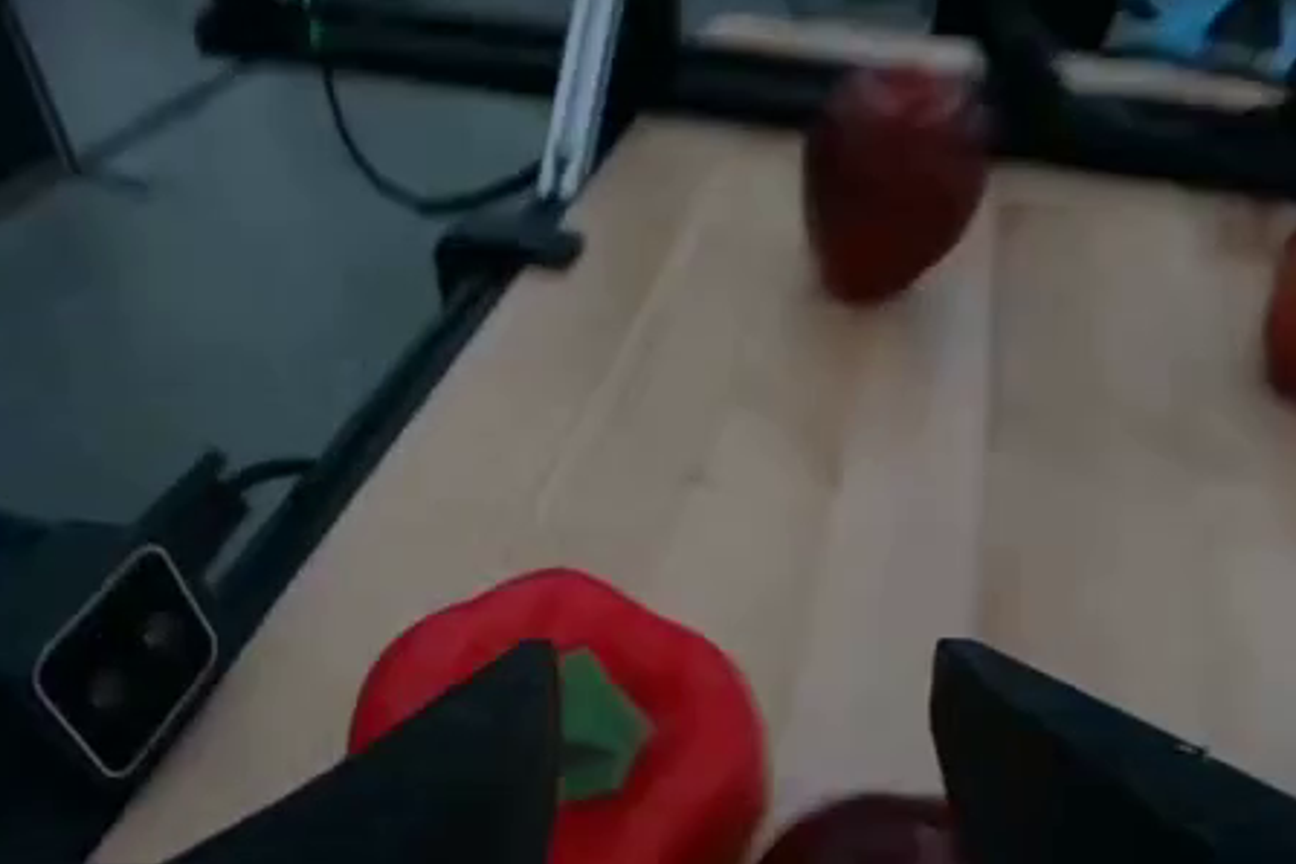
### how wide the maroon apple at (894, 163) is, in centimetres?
Close to 6.7 cm.

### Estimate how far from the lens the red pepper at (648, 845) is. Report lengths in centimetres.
Roughly 15.5 cm.

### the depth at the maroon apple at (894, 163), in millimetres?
Close to 341 mm.

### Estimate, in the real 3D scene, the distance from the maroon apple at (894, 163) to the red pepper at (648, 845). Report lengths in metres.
Around 0.274 m.

